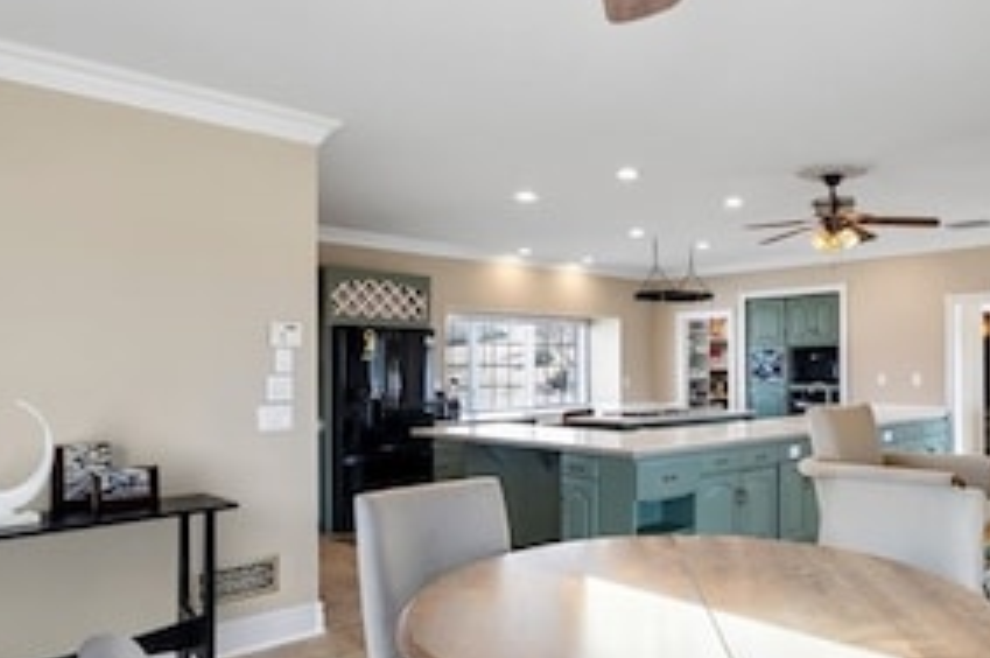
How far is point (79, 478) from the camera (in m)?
3.18
